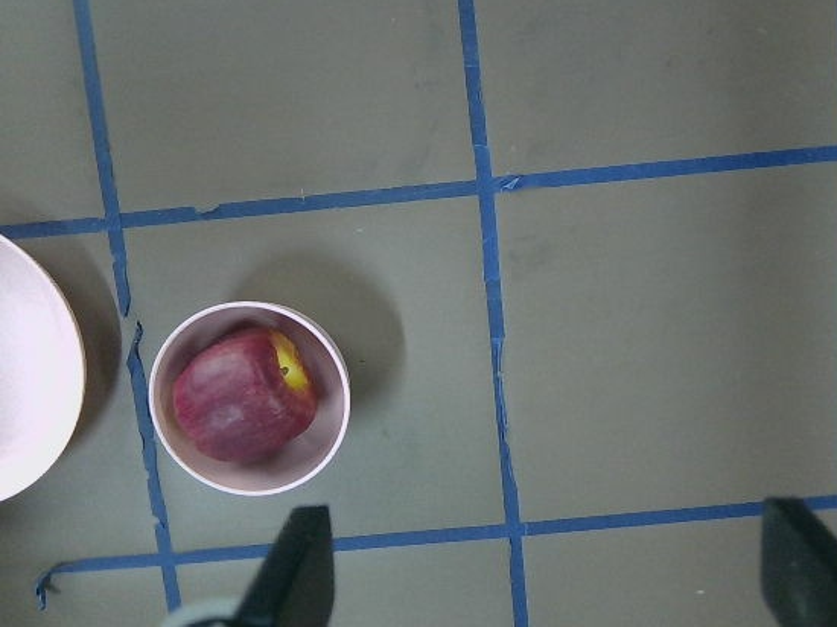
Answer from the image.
The width across the apple near (x=245, y=396) works out to 7.9 centimeters.
The apple near (x=245, y=396) appears at a camera distance of 40.6 centimeters.
